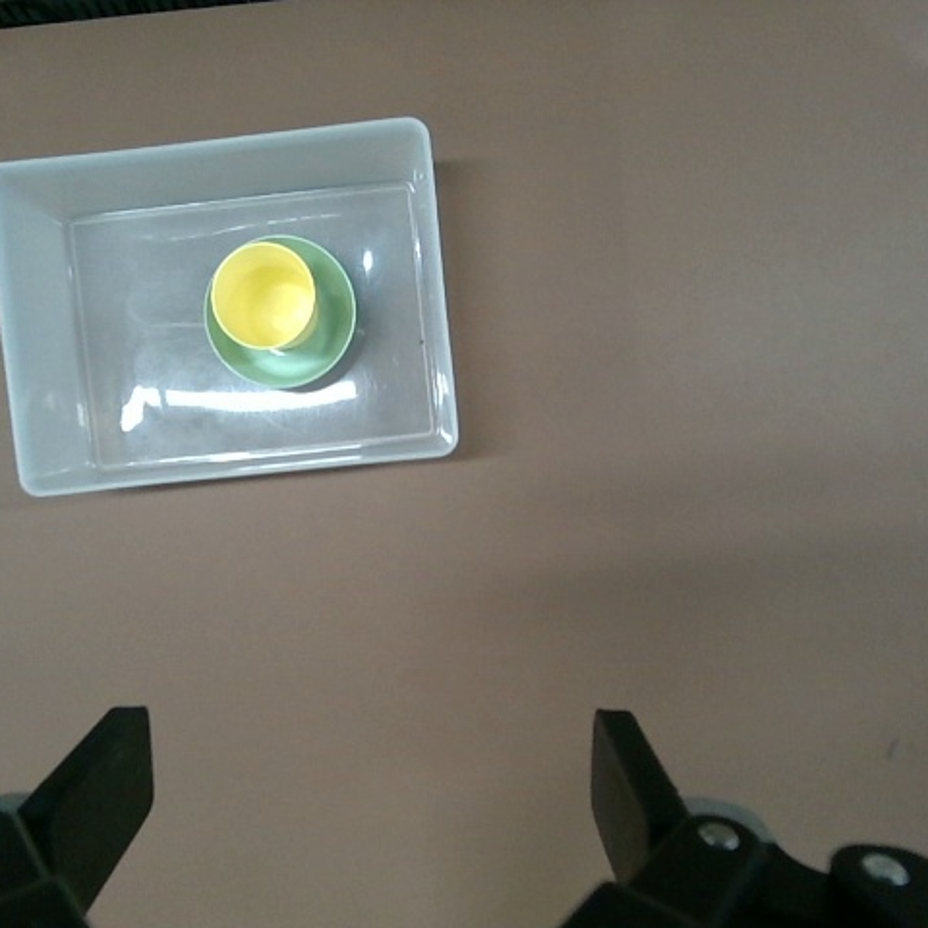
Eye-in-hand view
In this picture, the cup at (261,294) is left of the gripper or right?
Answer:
left
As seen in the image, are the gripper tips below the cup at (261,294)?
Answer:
yes
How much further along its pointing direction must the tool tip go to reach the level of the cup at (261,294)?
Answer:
roughly 0.403 m
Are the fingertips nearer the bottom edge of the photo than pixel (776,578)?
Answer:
yes
